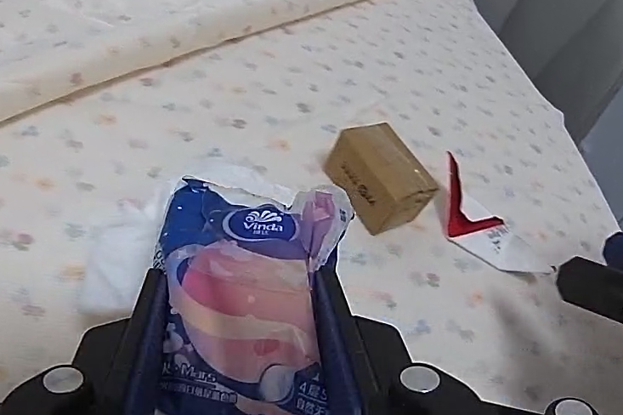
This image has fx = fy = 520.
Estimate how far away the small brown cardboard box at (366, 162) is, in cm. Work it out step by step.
Real size: about 5.4 cm
Endpoints: (341, 131), (412, 218)
Size in pixels = sqrt((412 - 341)^2 + (218 - 131)^2) = 112 px
Distance = focal length * real size / size in pixels = 520 * 5.4 / 112 = 25.1 cm
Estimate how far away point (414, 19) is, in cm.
44.3
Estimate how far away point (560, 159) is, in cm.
33.2
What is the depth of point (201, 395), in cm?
9.6
